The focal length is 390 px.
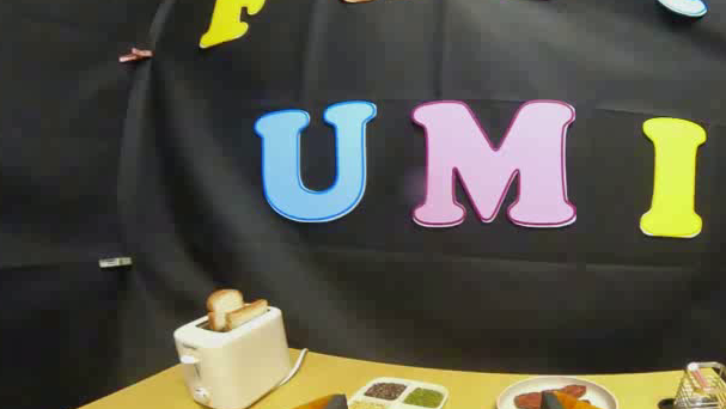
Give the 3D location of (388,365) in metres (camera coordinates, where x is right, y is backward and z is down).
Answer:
(0.041, -0.774, 0.392)

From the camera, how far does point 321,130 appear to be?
927mm

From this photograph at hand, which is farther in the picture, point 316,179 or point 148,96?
point 148,96

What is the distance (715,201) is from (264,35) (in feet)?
4.124

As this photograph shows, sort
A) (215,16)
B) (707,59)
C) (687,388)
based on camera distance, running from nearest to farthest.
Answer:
(687,388) → (707,59) → (215,16)

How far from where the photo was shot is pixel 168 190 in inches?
44.10

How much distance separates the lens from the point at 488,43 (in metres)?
0.799

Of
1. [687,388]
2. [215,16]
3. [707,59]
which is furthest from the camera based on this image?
[215,16]

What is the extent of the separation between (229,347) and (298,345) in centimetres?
39.5

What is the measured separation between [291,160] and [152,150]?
570 mm

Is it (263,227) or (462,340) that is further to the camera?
(263,227)

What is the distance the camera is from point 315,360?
2.691 ft

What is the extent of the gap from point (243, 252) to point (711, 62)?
51.48 inches

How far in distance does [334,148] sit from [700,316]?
970 millimetres

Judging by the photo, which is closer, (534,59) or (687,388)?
(687,388)

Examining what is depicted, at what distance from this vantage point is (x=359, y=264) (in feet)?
2.901

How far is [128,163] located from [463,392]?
1.241 m

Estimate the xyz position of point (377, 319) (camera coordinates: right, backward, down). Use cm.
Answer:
(2.6, -86.8, 30.3)

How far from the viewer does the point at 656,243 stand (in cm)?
65.5

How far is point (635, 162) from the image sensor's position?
0.679 meters

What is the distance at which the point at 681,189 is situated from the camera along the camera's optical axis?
0.638 meters

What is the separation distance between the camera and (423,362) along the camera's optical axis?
2.715 ft

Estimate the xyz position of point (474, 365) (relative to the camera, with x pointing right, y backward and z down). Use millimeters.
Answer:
(238, -786, 416)
